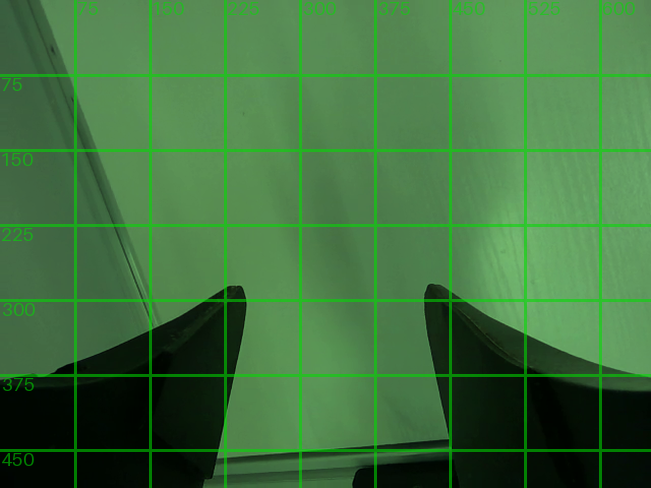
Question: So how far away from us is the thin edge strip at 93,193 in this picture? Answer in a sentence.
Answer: From the lens, the thin edge strip at 93,193 is about 35 cm away.

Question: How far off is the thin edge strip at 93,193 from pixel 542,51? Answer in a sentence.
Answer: Measured in 3D, the distance from pixel 542,51 to the thin edge strip at 93,193 is 36 cm.

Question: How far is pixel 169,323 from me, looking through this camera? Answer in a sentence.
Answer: Looking through the camera, pixel 169,323 is about 10 cm away.

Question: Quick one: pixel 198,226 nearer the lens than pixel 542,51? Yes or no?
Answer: No.

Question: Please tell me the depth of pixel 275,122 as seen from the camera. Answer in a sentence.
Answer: As far as I can tell, pixel 275,122 is 27 cm from the camera.

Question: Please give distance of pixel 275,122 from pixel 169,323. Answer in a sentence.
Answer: A string stretched from pixel 275,122 to pixel 169,323 would measure 19 cm.

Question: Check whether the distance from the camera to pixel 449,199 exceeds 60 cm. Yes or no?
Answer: No.

